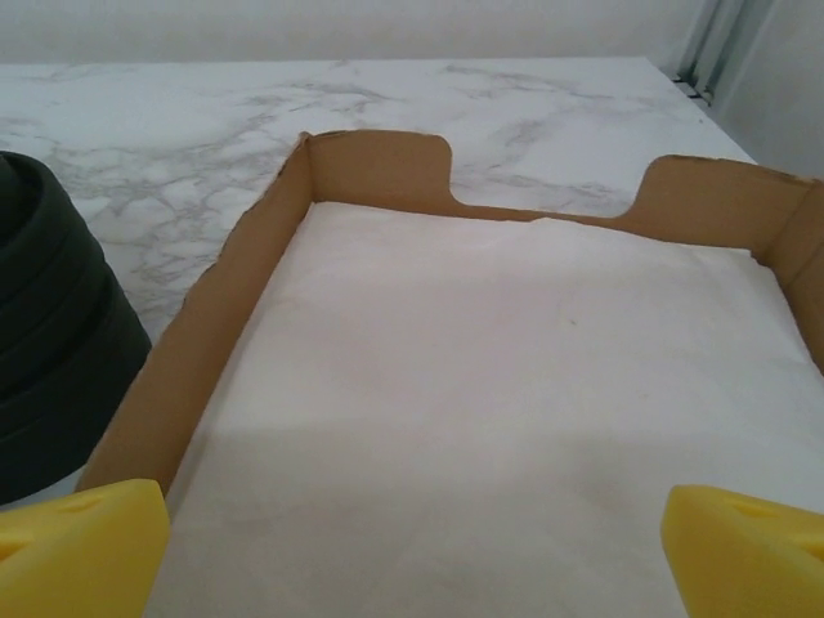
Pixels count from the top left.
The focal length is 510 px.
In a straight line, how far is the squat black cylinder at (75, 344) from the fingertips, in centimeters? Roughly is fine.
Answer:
~12 centimeters
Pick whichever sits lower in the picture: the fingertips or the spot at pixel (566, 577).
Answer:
the spot at pixel (566, 577)
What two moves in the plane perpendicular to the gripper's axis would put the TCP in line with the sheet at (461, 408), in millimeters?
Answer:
right 14 millimeters, then down 20 millimeters
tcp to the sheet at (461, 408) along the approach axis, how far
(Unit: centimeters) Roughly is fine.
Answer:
~6 centimeters
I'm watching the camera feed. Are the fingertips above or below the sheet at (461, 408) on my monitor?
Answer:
below
